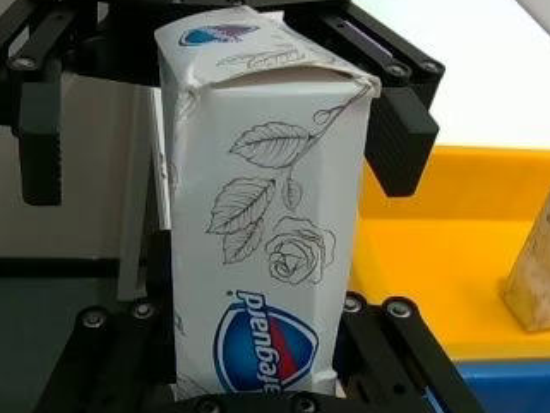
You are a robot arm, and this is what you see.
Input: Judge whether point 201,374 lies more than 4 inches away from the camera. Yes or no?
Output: yes
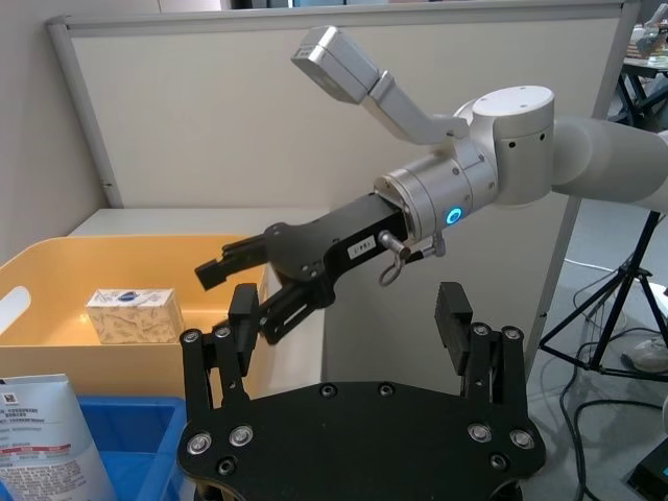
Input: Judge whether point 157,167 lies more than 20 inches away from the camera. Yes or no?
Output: yes
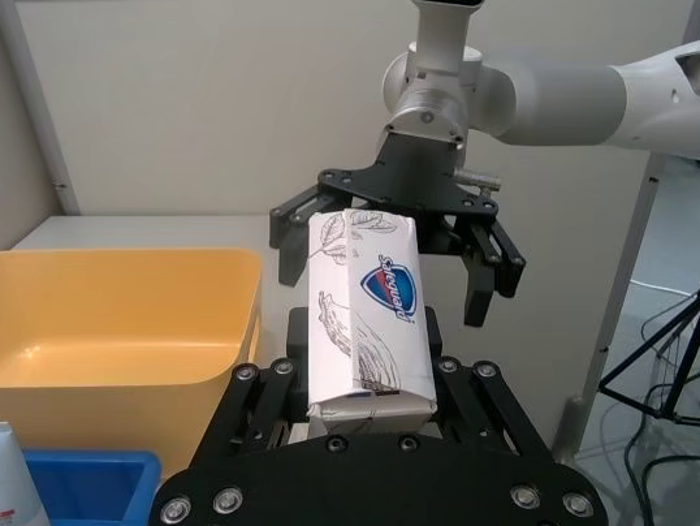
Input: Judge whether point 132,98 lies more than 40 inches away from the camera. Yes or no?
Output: no
